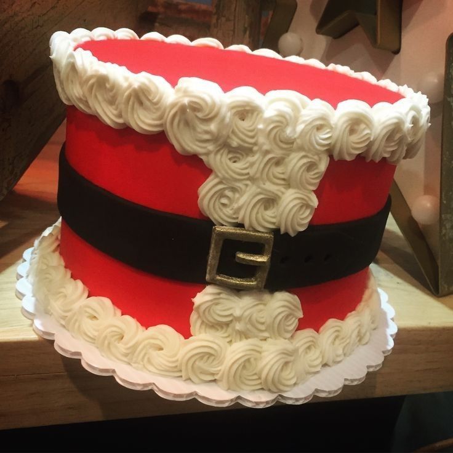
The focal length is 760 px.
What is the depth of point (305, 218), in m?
0.472
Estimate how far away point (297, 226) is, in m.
0.470
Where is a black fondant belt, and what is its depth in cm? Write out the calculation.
Position in the image: (193, 241)
Edge pixels: (63, 216), (370, 261)
Apparent size = √((370 − 63)² + (261 − 216)²) = 310 px
Physical size ≈ 19.7 cm
Distance from the camera = focal length × physical size / apparent size = 760 × 19.7 / 310 = 48.3 cm
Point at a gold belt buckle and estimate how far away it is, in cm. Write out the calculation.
Position in the image: (239, 257)
Edge pixels: (208, 255), (270, 259)
Apparent size = √((270 − 208)² + (259 − 255)²) = 62 px
Physical size ≈ 3.8 cm
Distance from the camera = focal length × physical size / apparent size = 760 × 3.8 / 62 = 46.6 cm
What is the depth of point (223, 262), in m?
0.475
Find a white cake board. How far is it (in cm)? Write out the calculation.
Position in the image: (210, 392)
Edge pixels: (34, 330), (379, 367)
Apparent size = √((379 − 34)² + (367 − 330)²) = 347 px
Physical size ≈ 22.7 cm
Distance from the camera = focal length × physical size / apparent size = 760 × 22.7 / 347 = 49.7 cm
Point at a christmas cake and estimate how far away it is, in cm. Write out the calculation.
Position in the image: (219, 206)
Edge pixels: (59, 178), (382, 234)
Apparent size = √((382 − 59)² + (234 − 178)²) = 328 px
Physical size ≈ 20.9 cm
Distance from the camera = focal length × physical size / apparent size = 760 × 20.9 / 328 = 48.4 cm
